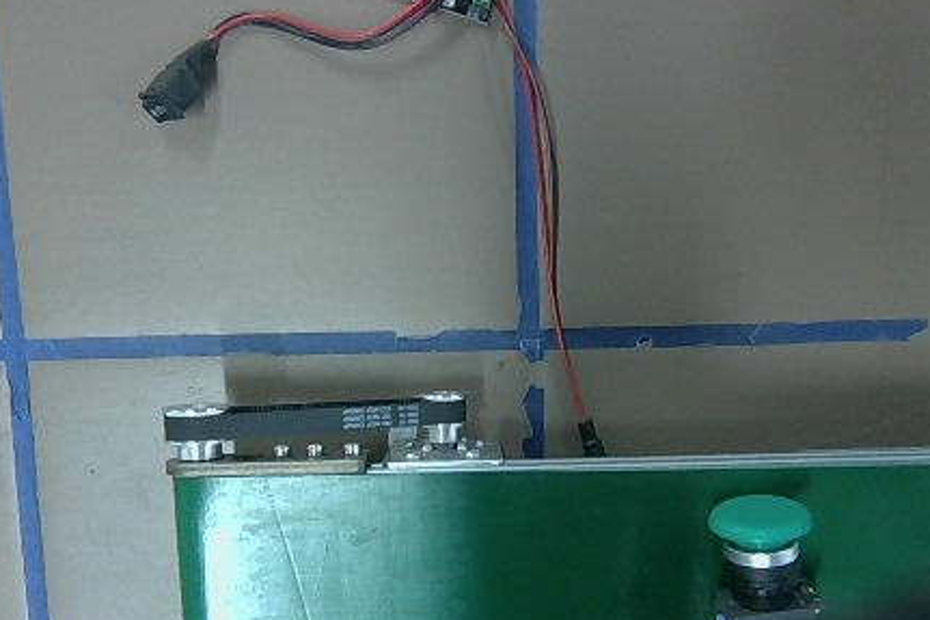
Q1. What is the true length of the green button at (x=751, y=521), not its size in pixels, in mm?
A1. 40 mm

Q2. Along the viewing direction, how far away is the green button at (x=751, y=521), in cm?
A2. 39.6 cm

